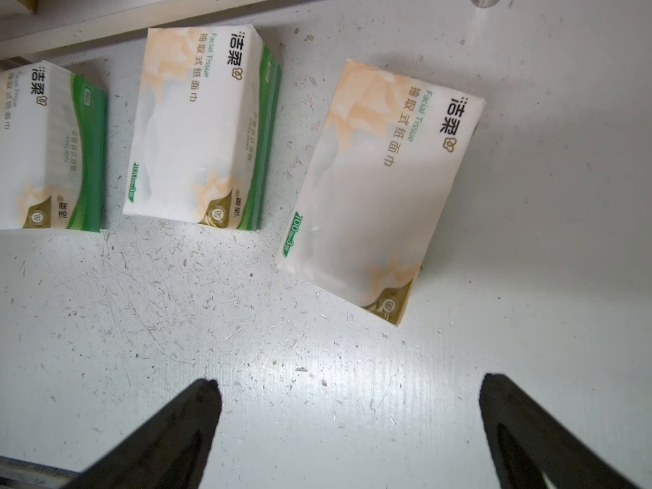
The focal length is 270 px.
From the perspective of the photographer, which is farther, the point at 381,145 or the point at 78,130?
the point at 78,130

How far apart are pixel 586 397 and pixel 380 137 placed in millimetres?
217

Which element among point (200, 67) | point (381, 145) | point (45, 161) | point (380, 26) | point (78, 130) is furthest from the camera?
point (78, 130)

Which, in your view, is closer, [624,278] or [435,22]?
[624,278]

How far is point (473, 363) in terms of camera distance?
19.9 centimetres

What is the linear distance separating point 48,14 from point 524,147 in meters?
0.384

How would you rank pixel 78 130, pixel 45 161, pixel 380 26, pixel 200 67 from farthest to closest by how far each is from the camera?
1. pixel 78 130
2. pixel 45 161
3. pixel 380 26
4. pixel 200 67

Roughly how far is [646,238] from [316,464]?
11.32 inches

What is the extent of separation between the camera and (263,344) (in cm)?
24.2

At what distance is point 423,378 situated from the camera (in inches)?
8.16

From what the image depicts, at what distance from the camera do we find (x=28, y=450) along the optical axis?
304mm

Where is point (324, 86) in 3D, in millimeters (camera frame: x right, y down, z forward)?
(-1, -128, 236)

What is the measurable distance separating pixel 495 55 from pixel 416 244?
161 millimetres

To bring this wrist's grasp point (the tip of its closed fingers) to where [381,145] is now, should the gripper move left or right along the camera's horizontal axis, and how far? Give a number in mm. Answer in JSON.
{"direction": "right", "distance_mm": 28}

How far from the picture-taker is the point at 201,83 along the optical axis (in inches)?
7.84

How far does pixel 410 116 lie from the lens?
161 mm

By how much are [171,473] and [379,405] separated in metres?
0.168

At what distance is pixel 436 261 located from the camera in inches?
8.19

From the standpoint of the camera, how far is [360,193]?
16.7cm

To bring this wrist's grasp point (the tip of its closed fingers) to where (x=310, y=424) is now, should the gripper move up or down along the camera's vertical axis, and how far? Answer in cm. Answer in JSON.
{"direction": "down", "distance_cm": 8.9}

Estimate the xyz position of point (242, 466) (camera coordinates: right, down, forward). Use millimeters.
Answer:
(-71, 178, 243)

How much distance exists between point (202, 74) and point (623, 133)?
30.0cm

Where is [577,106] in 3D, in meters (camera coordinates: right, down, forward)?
(0.182, -0.093, 0.187)

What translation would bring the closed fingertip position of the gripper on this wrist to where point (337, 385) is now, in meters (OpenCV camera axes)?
(0.004, 0.057, 0.129)

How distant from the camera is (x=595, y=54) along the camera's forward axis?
0.185m

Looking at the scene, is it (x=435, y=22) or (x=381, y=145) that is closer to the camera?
(x=381, y=145)

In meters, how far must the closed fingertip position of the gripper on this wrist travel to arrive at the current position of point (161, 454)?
0.053
